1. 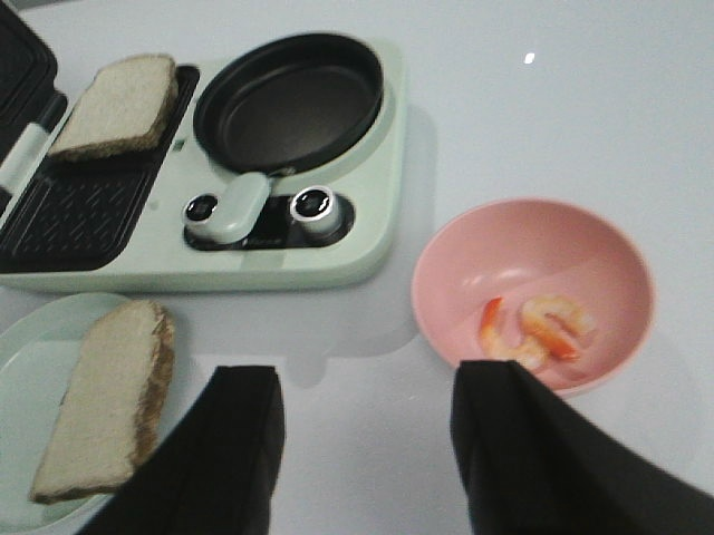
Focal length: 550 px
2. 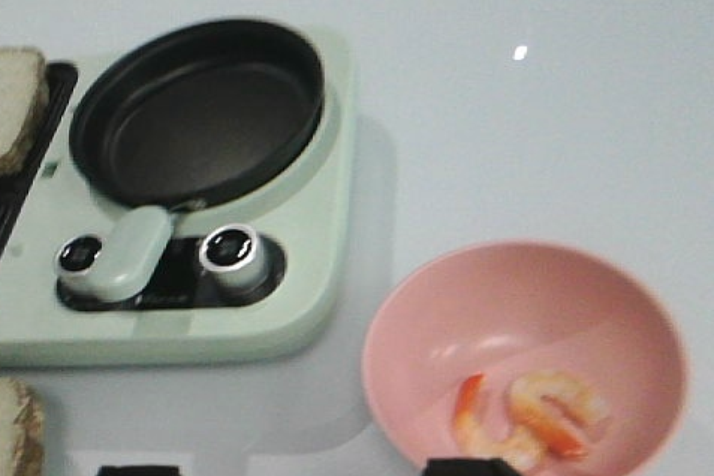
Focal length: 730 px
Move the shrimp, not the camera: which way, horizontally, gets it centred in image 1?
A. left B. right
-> A
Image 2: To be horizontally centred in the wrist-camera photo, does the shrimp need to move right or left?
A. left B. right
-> A
